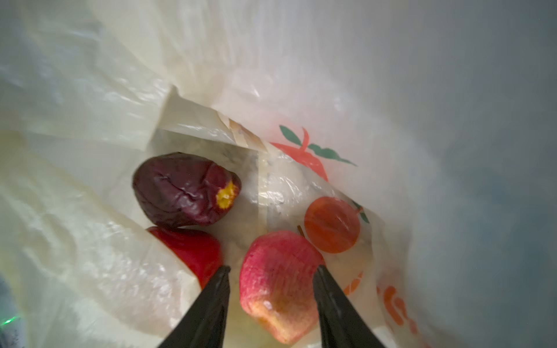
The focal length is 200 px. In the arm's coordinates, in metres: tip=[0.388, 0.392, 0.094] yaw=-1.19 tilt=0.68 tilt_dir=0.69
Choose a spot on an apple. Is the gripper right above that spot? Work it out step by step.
Apple: at (280, 283)
Spot straight below the gripper: (281, 270)
Offset right in the picture ≈ 0.000 m
Offset up in the picture ≈ -0.006 m
Picture right, in the arm's axes = (cos(yaw), sin(yaw)) = (cos(-1.19), sin(-1.19)) = (0.372, -0.928)
Picture up, in the arm's axes = (-sin(yaw), cos(yaw)) = (0.928, 0.372)
Move = offset right · picture right + offset up · picture up = 0.000 · (0.372, -0.928) + (-0.006) · (0.928, 0.372) = (-0.006, -0.002) m
New position = tip + move = (0.388, 0.392) + (-0.006, -0.002) = (0.382, 0.390) m
Length of the move = √((-0.006)² + (-0.002)²) = 0.006 m
Lined up (within 0.02 m)? 0.006 < 0.02, so yes
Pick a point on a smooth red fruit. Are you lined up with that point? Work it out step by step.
Smooth red fruit: at (192, 252)
Spot straight below the gripper: (281, 270)
Offset right in the picture ≈ -0.066 m
Offset up in the picture ≈ 0.004 m
Picture right, in the arm's axes = (cos(yaw), sin(yaw)) = (cos(-1.19), sin(-1.19)) = (0.372, -0.928)
Picture up, in the arm's axes = (-sin(yaw), cos(yaw)) = (0.928, 0.372)
Move = offset right · picture right + offset up · picture up = -0.066 · (0.372, -0.928) + 0.004 · (0.928, 0.372) = (-0.021, 0.063) m
New position = tip + move = (0.388, 0.392) + (-0.021, 0.063) = (0.367, 0.455) m
Length of the move = √((-0.021)² + 0.063²) = 0.066 m
Lined up (within 0.02 m)? 0.066 ≥ 0.02, so no
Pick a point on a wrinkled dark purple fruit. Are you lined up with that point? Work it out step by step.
Wrinkled dark purple fruit: at (184, 190)
Spot straight below the gripper: (281, 270)
Offset right in the picture ≈ -0.067 m
Offset up in the picture ≈ 0.044 m
Picture right, in the arm's axes = (cos(yaw), sin(yaw)) = (cos(-1.19), sin(-1.19)) = (0.372, -0.928)
Picture up, in the arm's axes = (-sin(yaw), cos(yaw)) = (0.928, 0.372)
Move = offset right · picture right + offset up · picture up = -0.067 · (0.372, -0.928) + 0.044 · (0.928, 0.372) = (0.016, 0.079) m
New position = tip + move = (0.388, 0.392) + (0.016, 0.079) = (0.404, 0.471) m
Length of the move = √(0.016² + 0.079²) = 0.081 m
Lined up (within 0.02 m)? 0.081 ≥ 0.02, so no
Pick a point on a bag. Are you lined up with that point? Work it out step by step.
Bag: at (100, 271)
Spot straight below the gripper: (281, 270)
Offset right in the picture ≈ -0.096 m
Offset up in the picture ≈ 0.001 m
Picture right, in the arm's axes = (cos(yaw), sin(yaw)) = (cos(-1.19), sin(-1.19)) = (0.372, -0.928)
Picture up, in the arm's axes = (-sin(yaw), cos(yaw)) = (0.928, 0.372)
Move = offset right · picture right + offset up · picture up = -0.096 · (0.372, -0.928) + 0.001 · (0.928, 0.372) = (-0.035, 0.089) m
New position = tip + move = (0.388, 0.392) + (-0.035, 0.089) = (0.353, 0.481) m
Length of the move = √((-0.035)² + 0.089²) = 0.096 m
Lined up (within 0.02 m)? 0.096 ≥ 0.02, so no
